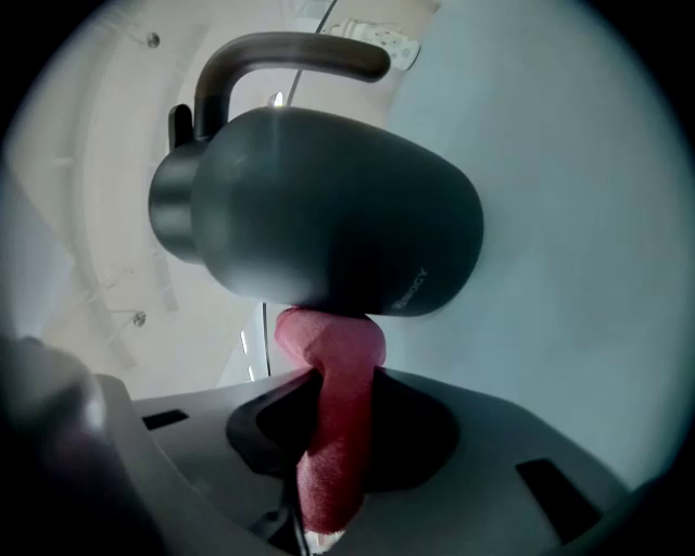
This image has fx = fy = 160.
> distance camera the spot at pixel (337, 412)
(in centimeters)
7.2 cm
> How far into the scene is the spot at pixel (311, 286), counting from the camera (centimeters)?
9.7 cm
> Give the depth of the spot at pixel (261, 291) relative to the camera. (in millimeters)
98 mm
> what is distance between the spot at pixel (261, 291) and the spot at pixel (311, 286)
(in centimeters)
3.3 cm
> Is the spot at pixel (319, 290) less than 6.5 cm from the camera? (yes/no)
no
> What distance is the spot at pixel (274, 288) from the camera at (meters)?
0.099 m
